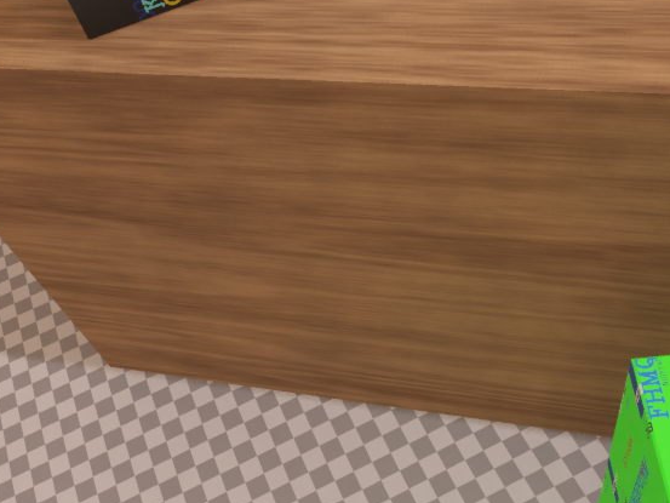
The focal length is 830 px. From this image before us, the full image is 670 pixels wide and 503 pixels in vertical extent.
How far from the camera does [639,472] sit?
26.6 cm

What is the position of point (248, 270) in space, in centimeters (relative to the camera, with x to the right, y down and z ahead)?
(-3.7, 0.8, 35.7)

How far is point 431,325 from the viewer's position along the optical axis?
0.360 m

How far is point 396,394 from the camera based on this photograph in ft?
1.404

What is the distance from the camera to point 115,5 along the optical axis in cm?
27.5

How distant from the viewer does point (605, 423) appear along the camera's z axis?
15.74 inches

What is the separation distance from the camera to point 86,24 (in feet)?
0.908

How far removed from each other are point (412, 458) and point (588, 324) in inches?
5.37

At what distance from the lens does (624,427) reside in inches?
11.05

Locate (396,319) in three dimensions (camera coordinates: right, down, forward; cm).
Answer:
(2.7, 3.0, 36.2)

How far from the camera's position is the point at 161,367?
18.57 inches

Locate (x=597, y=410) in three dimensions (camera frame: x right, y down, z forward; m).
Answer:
(0.124, 0.075, 0.390)

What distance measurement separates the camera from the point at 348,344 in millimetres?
394
